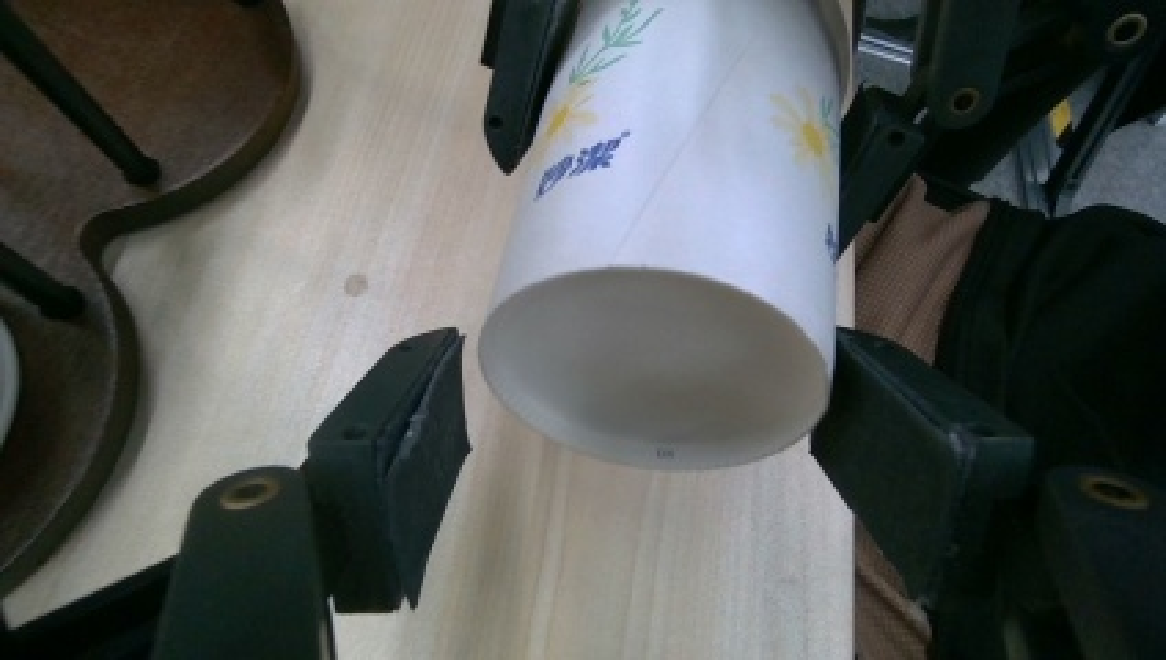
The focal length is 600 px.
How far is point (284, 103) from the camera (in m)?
0.169
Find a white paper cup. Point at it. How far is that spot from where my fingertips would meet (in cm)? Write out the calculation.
Where the fingertips would meet: pixel (634, 370), depth: about 11.4 cm
White paper cup: pixel (658, 345), depth: about 7.3 cm
Forward = object depth - fingertip depth = 7.3 - 11.4 = -4.1 cm
Right of the fingertips: about 0.0 cm
Down from the fingertips: about -0.6 cm
Straight-line distance = sqrt(forward^2 + right^2 + down^2) = sqrt((-4.1)^2 + 0.0^2 + (-0.6)^2) = 4.1 cm
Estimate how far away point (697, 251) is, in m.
0.064
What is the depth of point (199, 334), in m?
0.151
